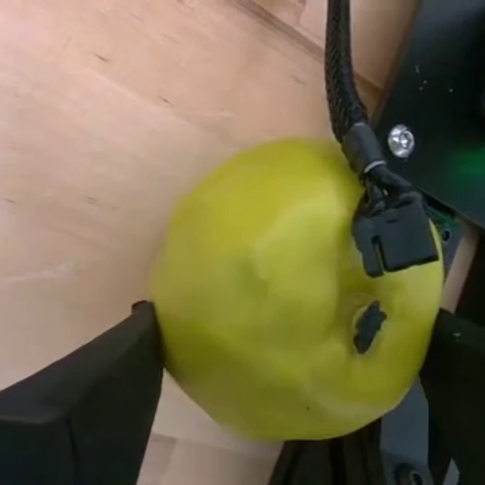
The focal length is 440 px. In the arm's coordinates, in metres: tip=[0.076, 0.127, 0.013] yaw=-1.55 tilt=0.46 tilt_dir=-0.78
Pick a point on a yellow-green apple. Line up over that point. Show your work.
Yellow-green apple: at (288, 291)
Where the gripper would land: (295, 319)
Gap right in the image ≈ -0.016 m
Gap up in the image ≈ 0.011 m
Image right, in the arm's axes = (cos(yaw), sin(yaw)) = (cos(-1.55), sin(-1.55)) = (0.021, -1.000)
Image up, in the arm's axes = (-sin(yaw), cos(yaw)) = (1.000, 0.021)
Move = gap right * image right + gap up * image up = -0.016 * (0.021, -1.000) + 0.011 * (1.000, 0.021) = (0.011, 0.016) m
New position = tip + move = (0.076, 0.127) + (0.011, 0.016) = (0.087, 0.143) m
Distance to move = sqrt(0.011^2 + 0.016^2) = 0.019 m
Lined up before the move (within 0.02 m)? 0.019 < 0.02, so yes
